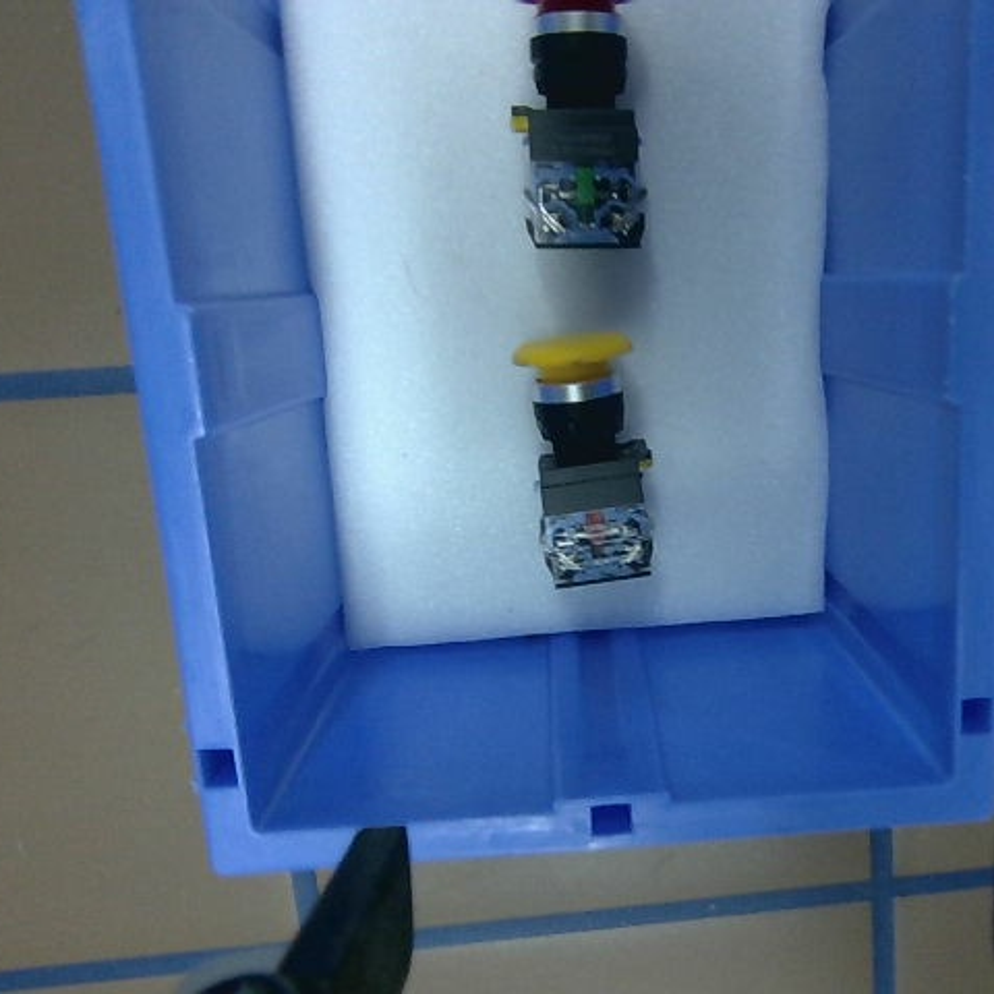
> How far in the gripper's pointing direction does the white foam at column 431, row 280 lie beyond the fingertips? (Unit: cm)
17.5cm.
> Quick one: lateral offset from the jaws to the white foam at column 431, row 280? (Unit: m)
Left: 0.083m.
